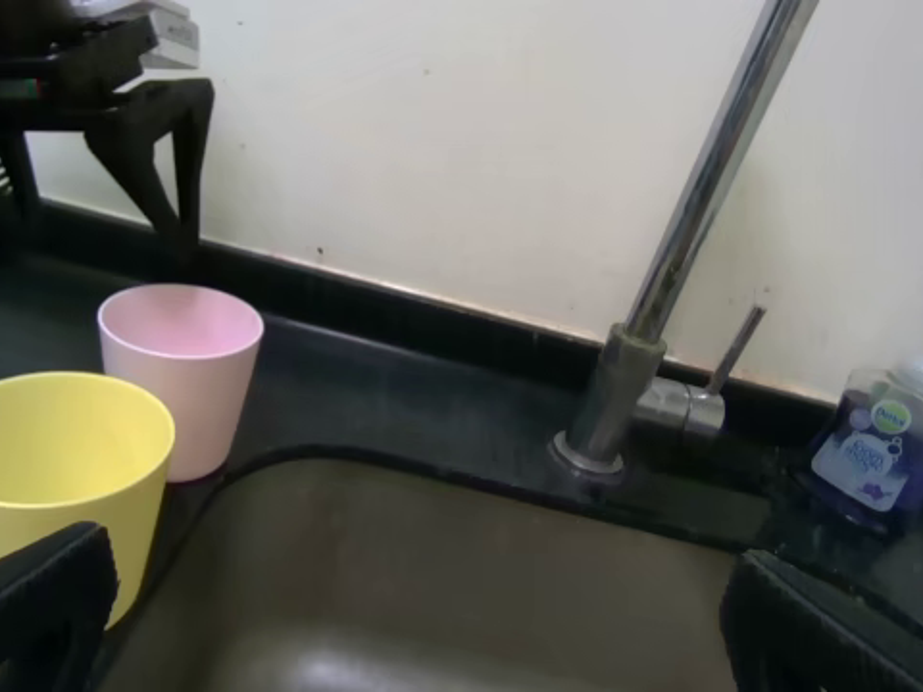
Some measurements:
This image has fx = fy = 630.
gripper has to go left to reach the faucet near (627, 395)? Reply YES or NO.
NO.
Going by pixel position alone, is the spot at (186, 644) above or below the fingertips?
Below.
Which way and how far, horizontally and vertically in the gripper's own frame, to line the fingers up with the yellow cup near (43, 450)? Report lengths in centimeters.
Left: 16.1 cm and down: 8.8 cm.
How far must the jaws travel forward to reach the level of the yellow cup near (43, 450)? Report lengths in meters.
0.136 m.
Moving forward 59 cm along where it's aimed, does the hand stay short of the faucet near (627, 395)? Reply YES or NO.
NO.
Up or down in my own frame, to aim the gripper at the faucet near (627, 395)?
Down.
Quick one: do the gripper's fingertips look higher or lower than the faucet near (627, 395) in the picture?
Lower.
